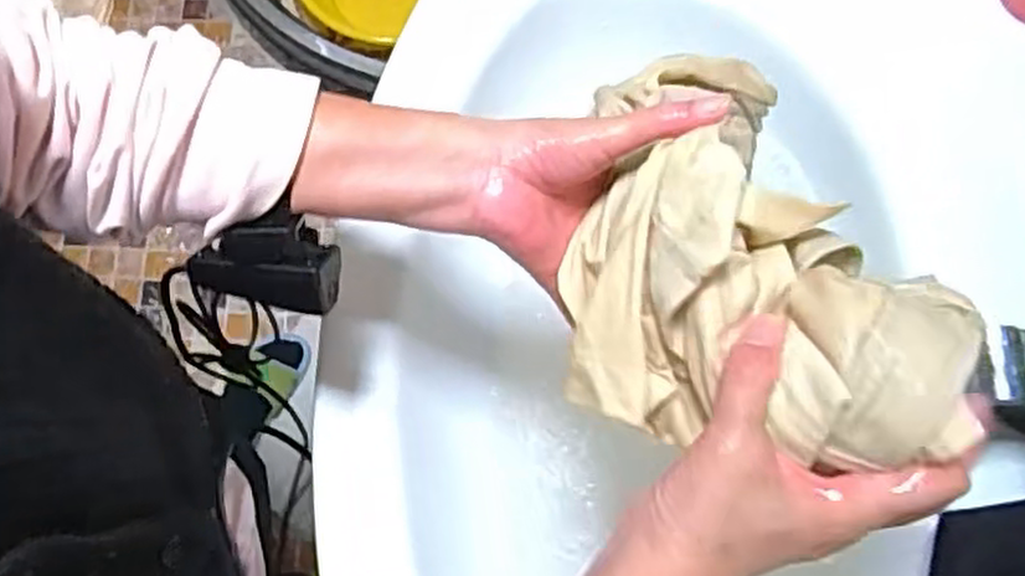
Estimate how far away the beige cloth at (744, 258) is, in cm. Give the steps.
Endpoints: (564, 315), (980, 315)
Physical span ~ 18.3 cm
Span in pixels = 980 - 564 = 416 px
Focal length ~ 870 px
Depth = focal length * physical span / span in pixels = 870 * 18.3 / 416 = 38.3 cm
